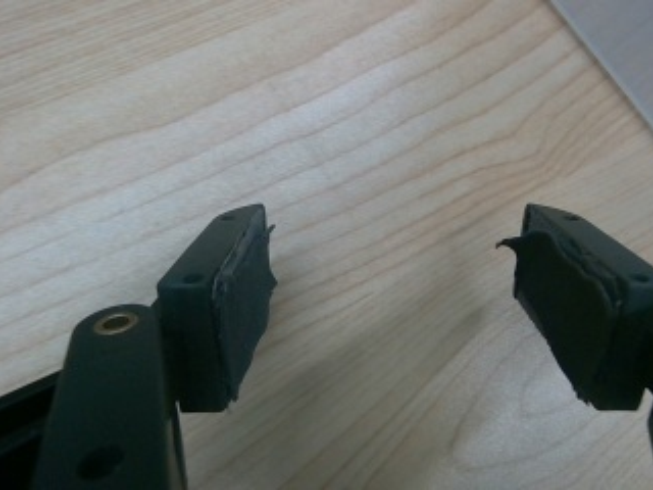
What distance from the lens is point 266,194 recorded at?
4.64 inches

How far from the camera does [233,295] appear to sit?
0.250 feet

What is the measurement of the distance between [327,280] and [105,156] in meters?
0.066

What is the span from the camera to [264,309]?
10.3cm

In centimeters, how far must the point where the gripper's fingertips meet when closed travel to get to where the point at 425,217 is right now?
1.7

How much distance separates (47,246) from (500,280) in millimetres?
113

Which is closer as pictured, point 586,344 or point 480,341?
point 586,344

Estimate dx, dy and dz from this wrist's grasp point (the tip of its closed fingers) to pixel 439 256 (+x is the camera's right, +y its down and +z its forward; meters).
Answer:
(0.016, 0.008, 0.008)

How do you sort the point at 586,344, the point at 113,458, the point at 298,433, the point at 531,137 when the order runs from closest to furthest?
1. the point at 113,458
2. the point at 586,344
3. the point at 298,433
4. the point at 531,137

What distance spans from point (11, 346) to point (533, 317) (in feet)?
0.382

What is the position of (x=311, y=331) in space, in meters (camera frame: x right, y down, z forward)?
(-0.003, 0.021, 0.109)

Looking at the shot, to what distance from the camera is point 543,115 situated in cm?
12.8

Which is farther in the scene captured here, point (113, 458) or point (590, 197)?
point (590, 197)

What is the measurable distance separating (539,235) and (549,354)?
39 mm

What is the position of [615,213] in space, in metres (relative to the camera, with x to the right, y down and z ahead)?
(0.083, -0.009, 0.120)

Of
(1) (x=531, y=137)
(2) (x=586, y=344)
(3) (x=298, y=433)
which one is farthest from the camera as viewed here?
(1) (x=531, y=137)

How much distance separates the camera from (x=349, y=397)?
0.344 feet

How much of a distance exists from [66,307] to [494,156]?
0.117m

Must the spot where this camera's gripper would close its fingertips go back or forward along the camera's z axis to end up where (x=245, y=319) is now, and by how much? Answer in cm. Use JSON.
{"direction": "back", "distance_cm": 2.5}

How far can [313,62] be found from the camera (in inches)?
5.11

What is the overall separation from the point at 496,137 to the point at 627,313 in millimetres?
74

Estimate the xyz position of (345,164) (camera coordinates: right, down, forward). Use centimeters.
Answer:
(0.6, -2.2, 12.1)

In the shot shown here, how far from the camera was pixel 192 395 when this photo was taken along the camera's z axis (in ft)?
0.245

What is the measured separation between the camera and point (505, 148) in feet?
0.409

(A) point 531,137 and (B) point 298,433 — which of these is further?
(A) point 531,137

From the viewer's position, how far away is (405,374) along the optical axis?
0.106 meters

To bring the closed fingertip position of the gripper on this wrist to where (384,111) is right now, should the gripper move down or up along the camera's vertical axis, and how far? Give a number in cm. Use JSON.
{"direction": "up", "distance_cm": 3.4}
